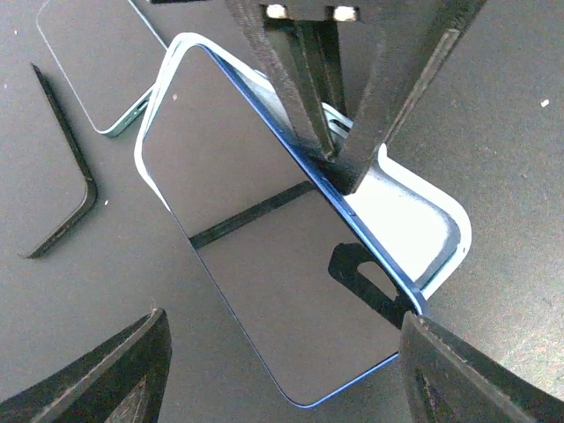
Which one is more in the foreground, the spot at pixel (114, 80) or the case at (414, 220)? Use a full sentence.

In the comparison between the spot at pixel (114, 80) and the case at (414, 220), the closer to the camera is the case at (414, 220).

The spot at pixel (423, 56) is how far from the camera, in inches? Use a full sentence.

The spot at pixel (423, 56) lies at roughly 3.2 inches from the camera.

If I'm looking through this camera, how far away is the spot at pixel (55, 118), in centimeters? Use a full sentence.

The estimated depth of the spot at pixel (55, 118) from the camera is 23.8 centimeters.

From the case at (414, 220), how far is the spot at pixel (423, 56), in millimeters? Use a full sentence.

The case at (414, 220) and the spot at pixel (423, 56) are 61 millimeters apart.

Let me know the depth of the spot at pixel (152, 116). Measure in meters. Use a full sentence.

The distance between the lens and the spot at pixel (152, 116) is 0.163 meters.

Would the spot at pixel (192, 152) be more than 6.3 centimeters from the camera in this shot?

yes

